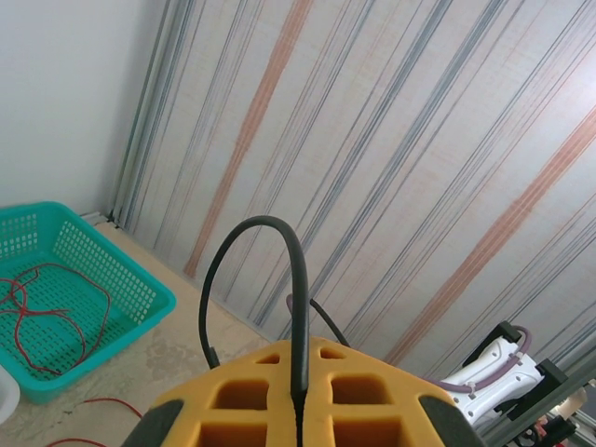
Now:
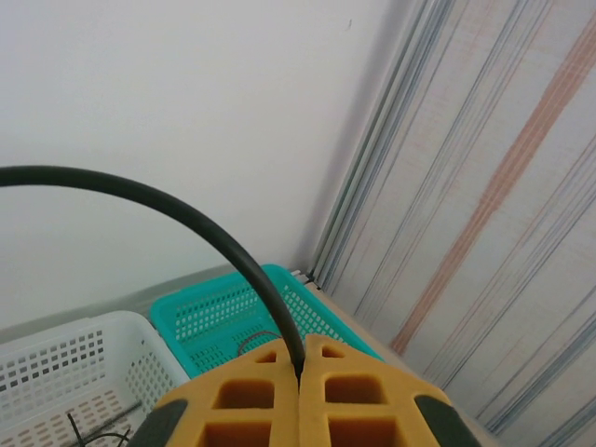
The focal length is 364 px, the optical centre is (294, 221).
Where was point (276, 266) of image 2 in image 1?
[56, 204]
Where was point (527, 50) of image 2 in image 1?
[257, 21]
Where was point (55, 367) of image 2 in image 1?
out of view
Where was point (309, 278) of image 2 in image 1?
[109, 219]
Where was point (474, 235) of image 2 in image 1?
[234, 171]
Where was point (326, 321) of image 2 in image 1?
[102, 248]
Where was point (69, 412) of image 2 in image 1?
out of view
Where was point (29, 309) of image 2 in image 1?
out of view
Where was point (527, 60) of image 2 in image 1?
[258, 29]
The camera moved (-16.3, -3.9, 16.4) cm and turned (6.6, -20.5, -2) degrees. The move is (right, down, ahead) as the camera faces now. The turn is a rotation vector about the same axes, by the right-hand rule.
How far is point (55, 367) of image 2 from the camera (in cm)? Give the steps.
In image 1: out of view, so can't triangulate
Estimated depth ≈ 44.5 cm
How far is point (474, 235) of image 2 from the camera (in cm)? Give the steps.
In image 1: (234, 171)
Lens distortion: small
With the camera's turn undone = (234, 171) rotated by (-6.6, 20.5, 2) degrees = (367, 214)
Disparity in x = 367 − 474 = -107 px
Pixels from centre = 367 − 294 = 73 px
Depth = (focal length × move right − pixels from centre × move ahead) / disparity = (364 × (-16.3) − 73 × 16.4) / (-107) = (-5933.2 − 1197.2) / (-107) = -7130.4 / (-107) = 66.6 cm
